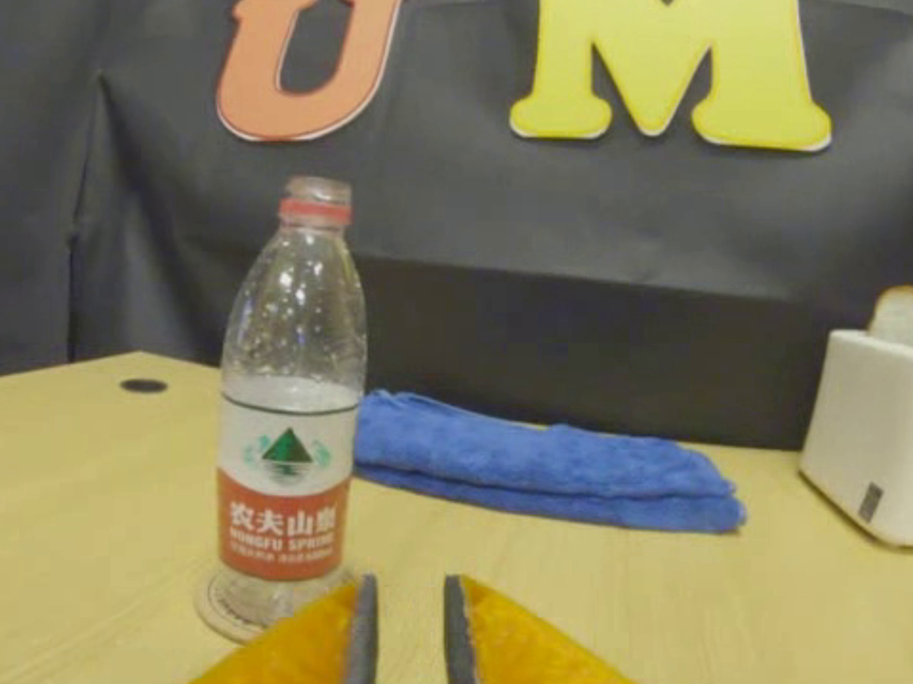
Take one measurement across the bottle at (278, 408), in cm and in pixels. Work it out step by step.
Physical size ≈ 5.4 cm
Edge pixels: (222, 403), (355, 415)
Size in the image = √((355 - 222)² + (415 - 403)²) = 134 px
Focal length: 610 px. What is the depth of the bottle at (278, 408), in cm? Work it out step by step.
Depth = focal length × physical size / size in the image = 610 × 5.4 / 134 = 24.6 cm
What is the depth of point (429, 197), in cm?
70.3
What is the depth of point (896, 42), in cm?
44.8
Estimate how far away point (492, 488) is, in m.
0.452
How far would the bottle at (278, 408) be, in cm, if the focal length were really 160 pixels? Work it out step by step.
Depth = focal length × physical size / size in the image = 160 × 5.4 / 134 = 6.4 cm
